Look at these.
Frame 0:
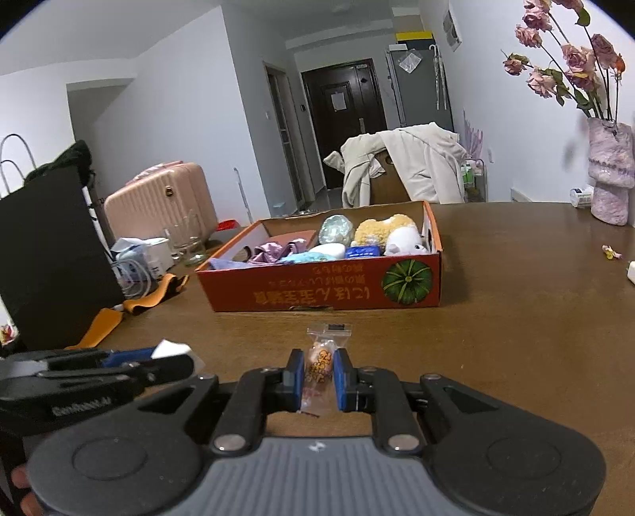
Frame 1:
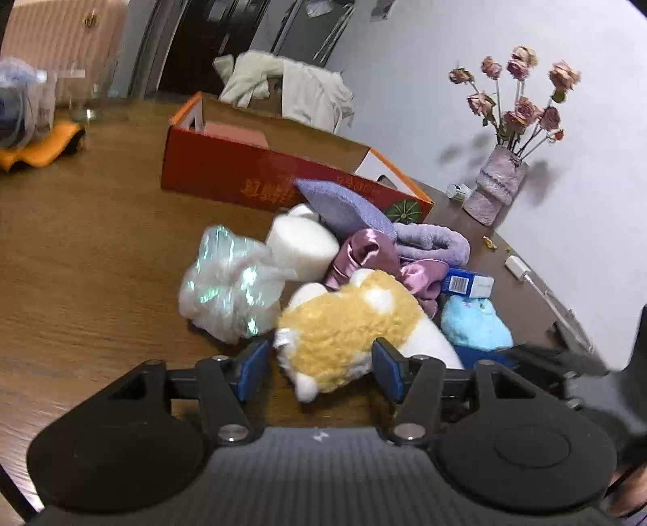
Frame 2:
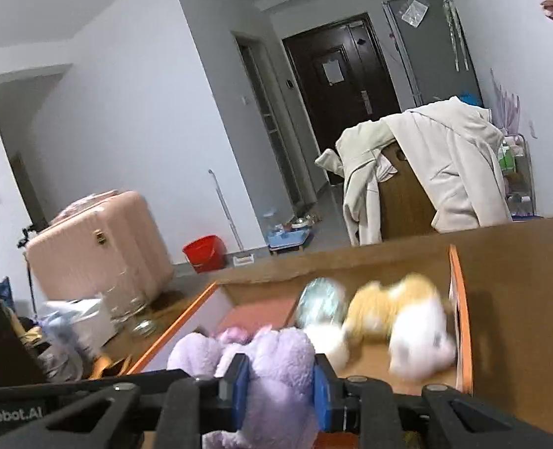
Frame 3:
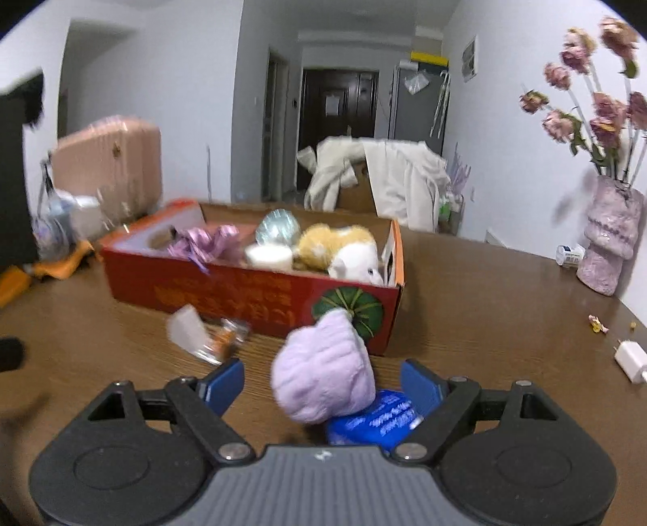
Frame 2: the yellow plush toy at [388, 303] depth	1 foot.
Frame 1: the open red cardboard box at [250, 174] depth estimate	1 foot.
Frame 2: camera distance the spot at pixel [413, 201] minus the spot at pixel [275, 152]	-9 feet.
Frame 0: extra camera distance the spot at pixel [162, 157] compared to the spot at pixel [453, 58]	4 feet.
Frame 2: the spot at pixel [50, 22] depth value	8 feet.
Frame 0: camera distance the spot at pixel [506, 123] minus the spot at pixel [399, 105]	-5 feet.
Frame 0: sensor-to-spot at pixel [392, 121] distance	13 feet.
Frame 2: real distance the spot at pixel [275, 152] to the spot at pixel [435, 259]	11 feet.
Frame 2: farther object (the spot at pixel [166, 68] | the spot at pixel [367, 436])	The spot at pixel [166, 68].
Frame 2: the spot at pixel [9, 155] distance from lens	12 feet.
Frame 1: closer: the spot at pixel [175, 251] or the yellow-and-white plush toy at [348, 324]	The yellow-and-white plush toy at [348, 324].
